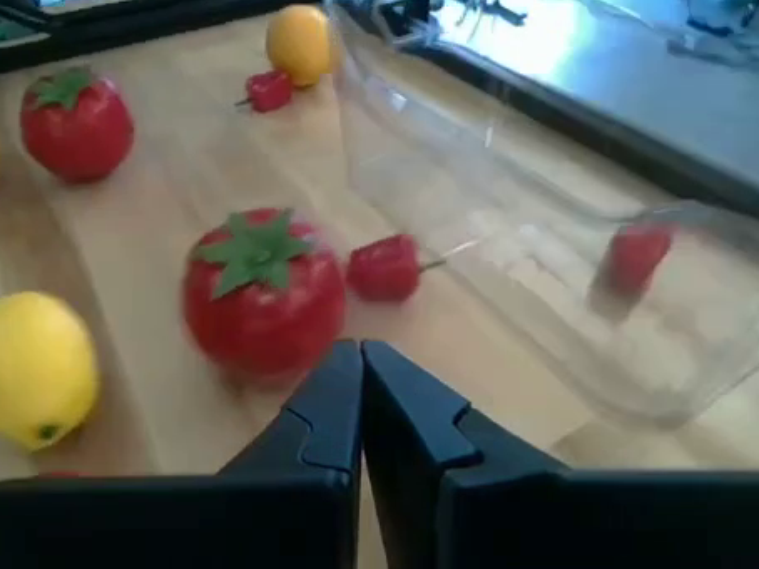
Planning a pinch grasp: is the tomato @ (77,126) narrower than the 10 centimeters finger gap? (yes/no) yes
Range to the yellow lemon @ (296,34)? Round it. 43 centimeters
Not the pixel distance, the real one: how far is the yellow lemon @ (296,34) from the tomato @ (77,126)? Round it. 19 centimeters
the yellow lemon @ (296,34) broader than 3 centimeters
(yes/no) yes
